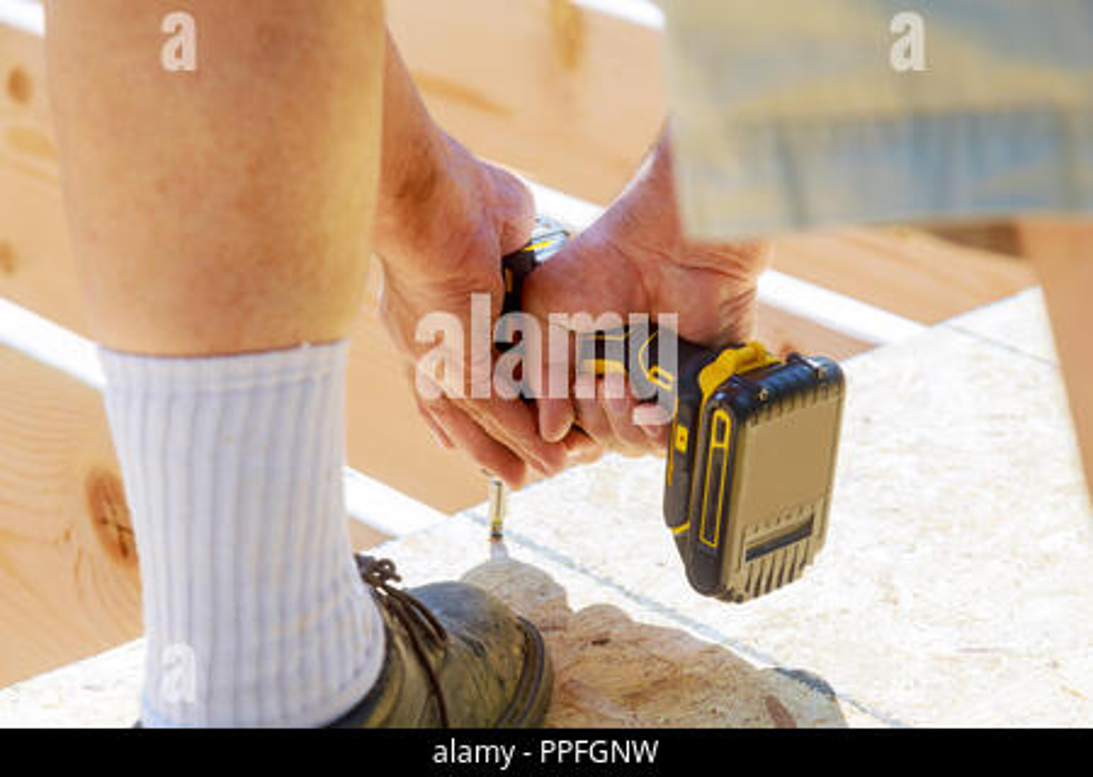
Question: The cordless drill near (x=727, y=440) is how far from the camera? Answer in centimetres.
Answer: 96.5 cm

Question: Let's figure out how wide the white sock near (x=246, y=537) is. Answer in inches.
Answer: 3.1 in

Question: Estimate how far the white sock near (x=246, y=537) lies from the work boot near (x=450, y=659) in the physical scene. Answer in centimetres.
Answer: 13.2 cm

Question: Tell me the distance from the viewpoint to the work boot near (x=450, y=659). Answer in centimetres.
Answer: 93.2 cm

